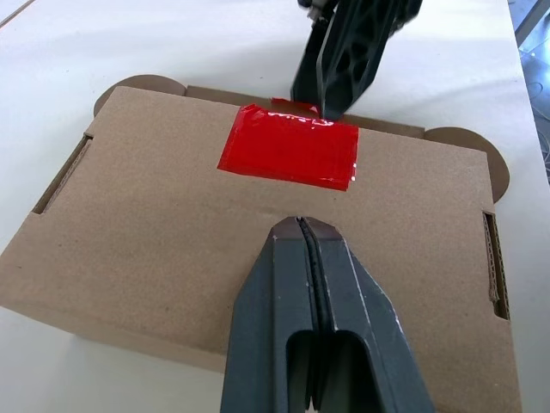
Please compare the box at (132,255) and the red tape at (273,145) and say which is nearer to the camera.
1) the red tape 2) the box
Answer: 2
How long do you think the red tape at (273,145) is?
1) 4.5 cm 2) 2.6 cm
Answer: 1
